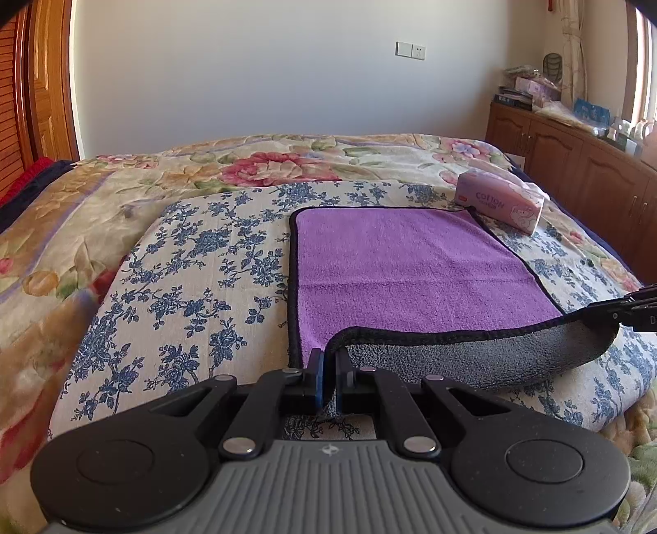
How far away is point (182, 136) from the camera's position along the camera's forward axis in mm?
1360

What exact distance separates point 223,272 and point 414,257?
8.06 inches

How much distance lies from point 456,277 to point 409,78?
1.56m

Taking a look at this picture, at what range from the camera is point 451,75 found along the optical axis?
1350 mm

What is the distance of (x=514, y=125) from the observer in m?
1.32

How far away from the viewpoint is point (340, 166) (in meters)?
0.67

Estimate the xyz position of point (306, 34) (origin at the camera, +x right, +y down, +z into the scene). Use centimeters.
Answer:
(-12.7, -124.9, 114.7)

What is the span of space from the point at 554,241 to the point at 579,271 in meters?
0.09

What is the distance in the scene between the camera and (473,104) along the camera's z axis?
1.47m

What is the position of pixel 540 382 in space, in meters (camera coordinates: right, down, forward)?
(0.168, 0.079, 0.193)

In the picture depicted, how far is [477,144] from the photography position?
2.971ft

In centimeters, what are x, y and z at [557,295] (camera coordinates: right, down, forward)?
(27.1, 1.3, 29.3)

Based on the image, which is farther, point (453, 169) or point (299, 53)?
point (299, 53)

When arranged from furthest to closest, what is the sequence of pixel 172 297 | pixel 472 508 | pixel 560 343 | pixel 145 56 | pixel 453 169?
pixel 145 56 → pixel 453 169 → pixel 172 297 → pixel 560 343 → pixel 472 508

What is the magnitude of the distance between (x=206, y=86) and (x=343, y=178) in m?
1.19

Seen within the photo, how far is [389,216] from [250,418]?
15.03 inches

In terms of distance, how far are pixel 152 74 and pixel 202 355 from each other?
1669 millimetres

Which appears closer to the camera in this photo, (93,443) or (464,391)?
(93,443)

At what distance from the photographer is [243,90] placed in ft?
4.20

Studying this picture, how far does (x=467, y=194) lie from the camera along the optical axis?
0.47 metres

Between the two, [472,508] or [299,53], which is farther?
[299,53]

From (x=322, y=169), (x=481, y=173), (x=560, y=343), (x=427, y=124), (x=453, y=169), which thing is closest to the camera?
(x=560, y=343)

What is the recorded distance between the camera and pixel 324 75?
1.30m
